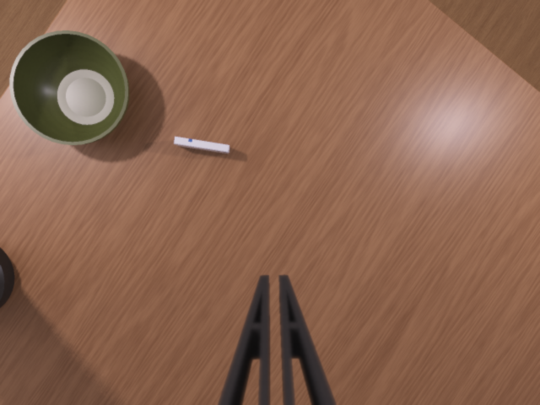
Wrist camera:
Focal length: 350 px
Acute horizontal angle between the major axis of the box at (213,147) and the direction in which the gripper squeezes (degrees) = 10 deg
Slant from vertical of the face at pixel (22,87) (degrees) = 16 deg
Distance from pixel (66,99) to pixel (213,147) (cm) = 16.0 cm
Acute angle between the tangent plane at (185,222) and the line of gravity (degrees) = 90 deg
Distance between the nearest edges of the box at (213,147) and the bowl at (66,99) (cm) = 5.1 cm
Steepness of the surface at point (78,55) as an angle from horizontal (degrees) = 51 deg
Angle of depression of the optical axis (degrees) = 83 deg
